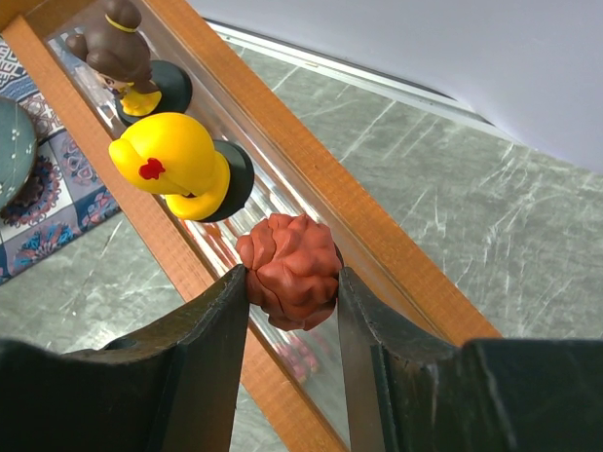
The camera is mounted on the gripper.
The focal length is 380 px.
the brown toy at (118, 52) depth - 17.3 centimeters
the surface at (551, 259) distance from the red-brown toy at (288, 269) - 43.3 centimeters
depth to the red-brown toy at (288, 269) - 13.3 centimeters
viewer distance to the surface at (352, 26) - 49.5 centimeters
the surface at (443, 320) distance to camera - 17.2 centimeters
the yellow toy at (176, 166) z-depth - 15.0 centimeters
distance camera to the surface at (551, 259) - 44.5 centimeters
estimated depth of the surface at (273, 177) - 20.4 centimeters
